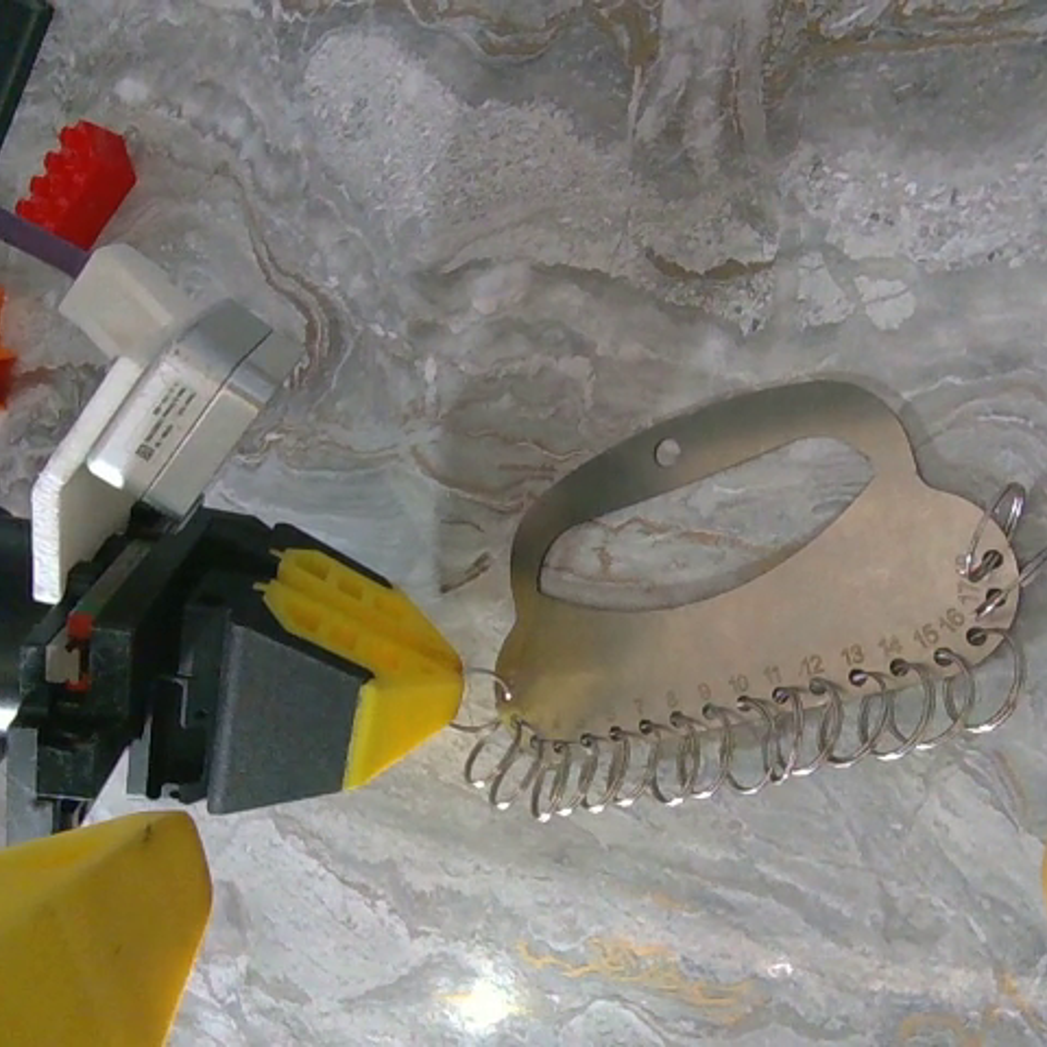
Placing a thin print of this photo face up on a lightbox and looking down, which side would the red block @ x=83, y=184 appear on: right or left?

Left

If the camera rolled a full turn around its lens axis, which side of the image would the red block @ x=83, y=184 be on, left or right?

Left

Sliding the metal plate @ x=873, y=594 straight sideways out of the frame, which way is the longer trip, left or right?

Left

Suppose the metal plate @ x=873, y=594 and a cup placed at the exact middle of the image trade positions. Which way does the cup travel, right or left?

Right

